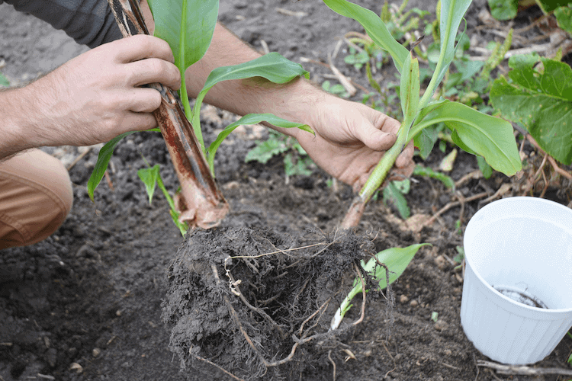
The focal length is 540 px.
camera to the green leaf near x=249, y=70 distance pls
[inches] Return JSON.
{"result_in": 18.1}
